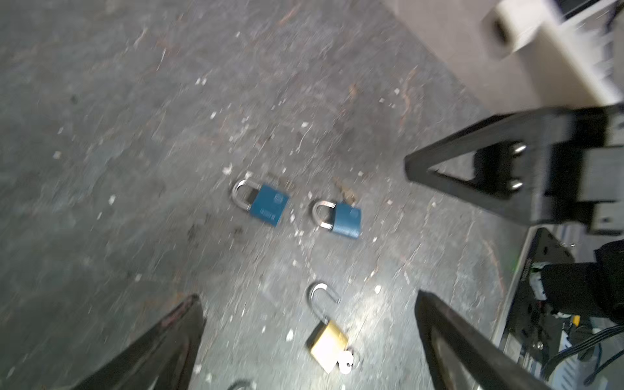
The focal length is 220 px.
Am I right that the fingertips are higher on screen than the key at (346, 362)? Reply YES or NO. YES
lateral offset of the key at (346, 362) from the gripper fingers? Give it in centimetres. right 3.7 cm
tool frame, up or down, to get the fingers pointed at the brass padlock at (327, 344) down
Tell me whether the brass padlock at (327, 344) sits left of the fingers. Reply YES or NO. NO
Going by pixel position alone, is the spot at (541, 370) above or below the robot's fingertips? below
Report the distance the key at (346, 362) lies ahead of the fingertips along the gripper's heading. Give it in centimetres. 6.1 cm
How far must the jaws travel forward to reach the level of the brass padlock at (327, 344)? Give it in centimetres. 6.7 cm
